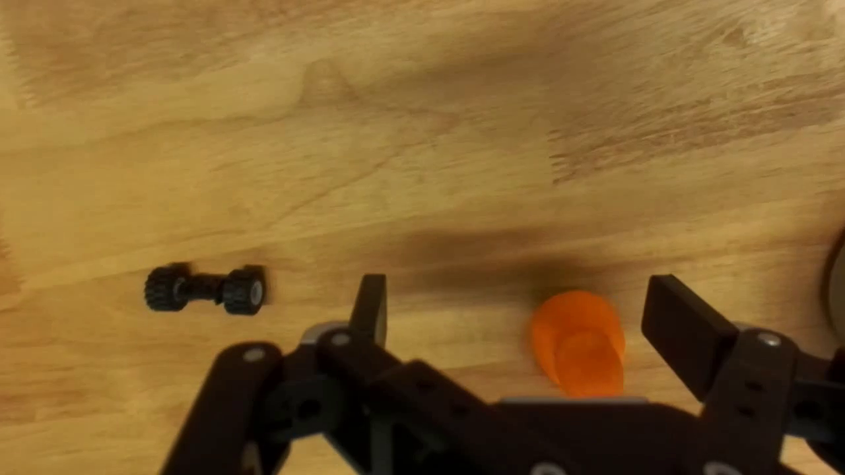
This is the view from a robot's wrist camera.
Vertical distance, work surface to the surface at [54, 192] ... 0 centimeters.
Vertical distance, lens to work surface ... 20 centimeters.
